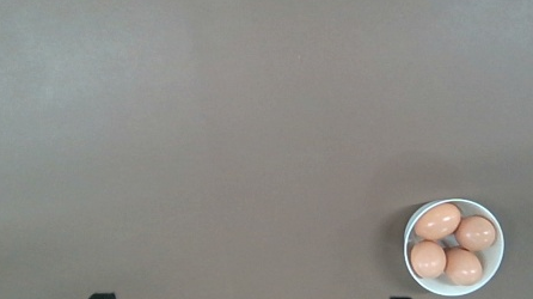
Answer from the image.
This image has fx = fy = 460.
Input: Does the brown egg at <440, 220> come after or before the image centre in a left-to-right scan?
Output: after
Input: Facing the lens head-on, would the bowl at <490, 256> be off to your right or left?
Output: left
